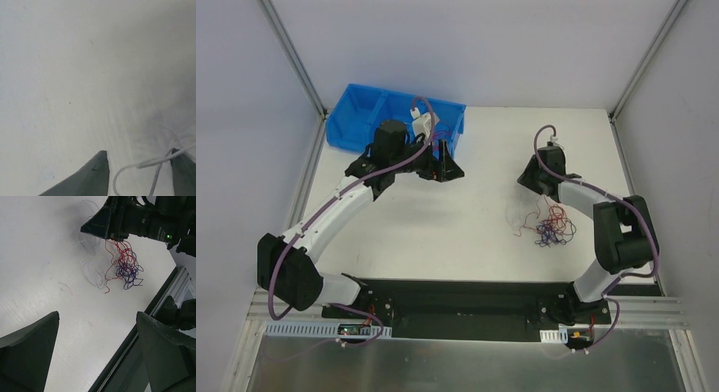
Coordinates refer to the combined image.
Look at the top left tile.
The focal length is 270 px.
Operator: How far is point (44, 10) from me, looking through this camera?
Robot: ~8.9 inches
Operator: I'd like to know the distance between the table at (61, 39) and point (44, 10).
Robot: ~1.1 inches
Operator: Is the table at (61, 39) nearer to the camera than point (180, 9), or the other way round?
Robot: point (180, 9)
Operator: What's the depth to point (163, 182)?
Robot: ~7.3 inches
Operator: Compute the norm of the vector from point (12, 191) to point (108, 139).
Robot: ~5.2 inches
